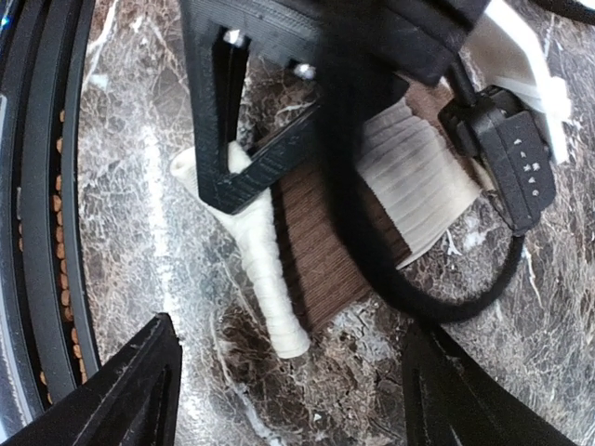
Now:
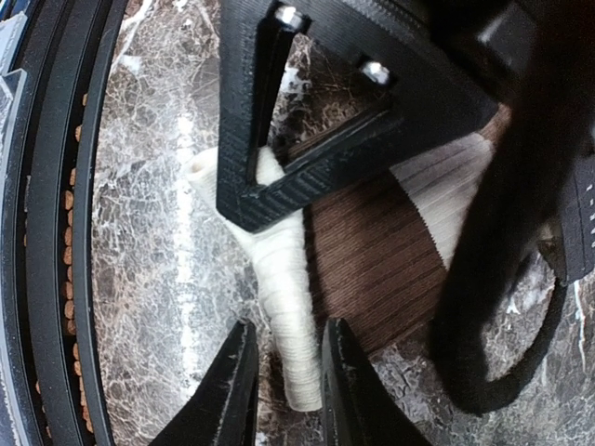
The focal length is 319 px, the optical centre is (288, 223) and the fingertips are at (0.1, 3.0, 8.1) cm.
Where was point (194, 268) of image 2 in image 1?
[168, 242]
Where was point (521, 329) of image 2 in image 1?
[465, 268]
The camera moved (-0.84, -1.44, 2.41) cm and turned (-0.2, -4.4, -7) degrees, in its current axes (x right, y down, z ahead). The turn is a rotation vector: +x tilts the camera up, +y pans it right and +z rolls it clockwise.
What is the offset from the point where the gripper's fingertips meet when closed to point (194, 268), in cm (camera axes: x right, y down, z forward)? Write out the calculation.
Same point in image 1: (168, 242)
Lens distortion: small
With the camera's turn undone = (168, 242) rotated by (0.2, 4.4, 7) degrees = (194, 227)
Shift in y = 227 - 268 = -41 px
Pixels from centre = 227 - 223 = 4 px
Depth = (focal length * move down - pixels from centre * move ahead) / shift = (319 * (-1.44) - 4 * 2.41) / (-41) = (-459.36 - 9.64) / (-41) = -469 / (-41) = 11.4 cm
Right of the camera = (x - centre x) * depth / focal length = (194 - 288) * 11.4 / 319 = -3.4 cm
Down from the camera = (y - centre y) * depth / focal length = (268 - 223) * 11.4 / 319 = 1.6 cm
Offset = (right, down, depth) - fingertips = (-3.4, 1.6, 11.4) - (0.1, 3.0, 8.1) = (-3.5, -1.4, 3.3) cm
Between the fingers? no
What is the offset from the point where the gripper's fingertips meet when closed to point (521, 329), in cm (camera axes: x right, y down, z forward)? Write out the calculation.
Same point in image 1: (465, 268)
Lens distortion: too large to triangulate
Depth ~ 11.3 cm
Right of the camera ~ 10.6 cm
Down from the camera ~ 4.8 cm
Offset = (right, down, depth) - fingertips = (10.6, 4.8, 11.3) - (0.1, 3.0, 8.1) = (10.5, 1.8, 3.2) cm
Between the fingers? no
